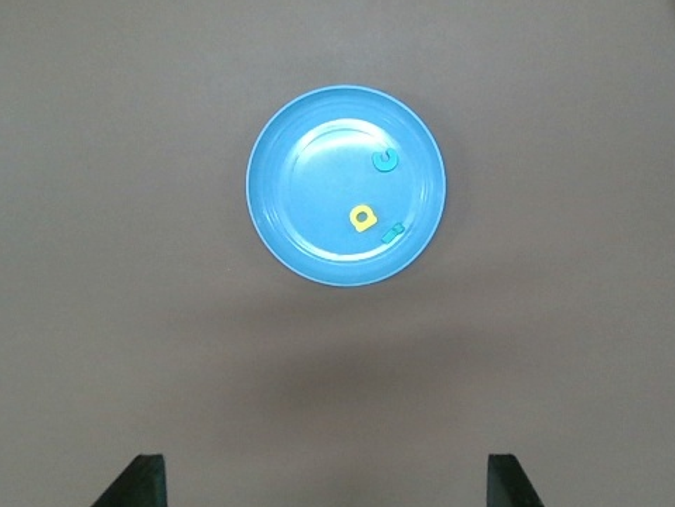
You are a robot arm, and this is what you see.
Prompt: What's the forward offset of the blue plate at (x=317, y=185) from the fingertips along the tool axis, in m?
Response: 0.403 metres.

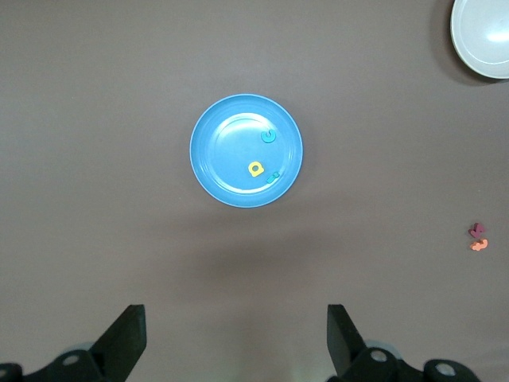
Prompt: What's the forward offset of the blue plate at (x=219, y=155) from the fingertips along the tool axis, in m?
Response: 0.403 metres.

